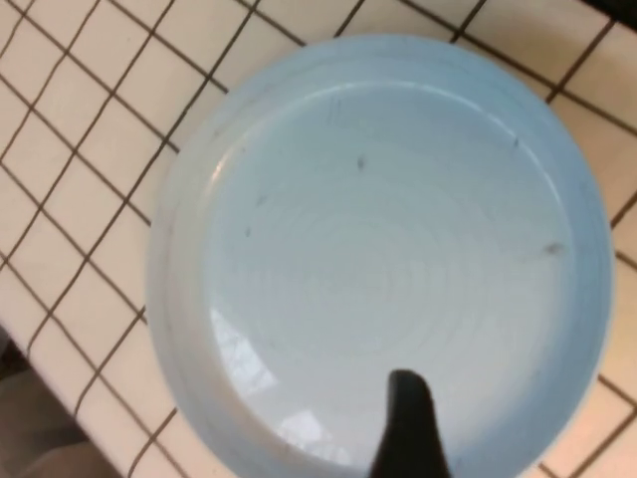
Judging from the image, how far is the surface at (374,397) from the surface at (376,386)?

0.6 centimetres

Work out how far the surface at (463,301) is from the surface at (374,395).
Options: 6.4 centimetres | 13.1 centimetres

6.4 centimetres

Depth reading at the surface at (463,301)?
Options: 5.9 centimetres | 27.7 centimetres | 16.6 centimetres | 9.9 centimetres

27.7 centimetres

